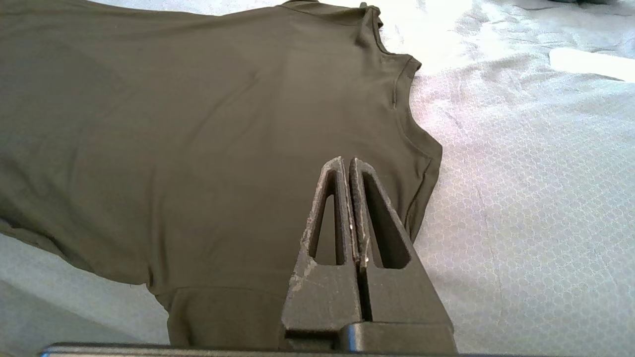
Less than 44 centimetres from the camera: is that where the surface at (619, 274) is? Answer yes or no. yes
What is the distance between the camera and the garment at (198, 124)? 32.9 centimetres
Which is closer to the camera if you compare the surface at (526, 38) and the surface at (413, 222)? the surface at (413, 222)
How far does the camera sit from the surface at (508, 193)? 28.5 centimetres
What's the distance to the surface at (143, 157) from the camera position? 30.5 centimetres
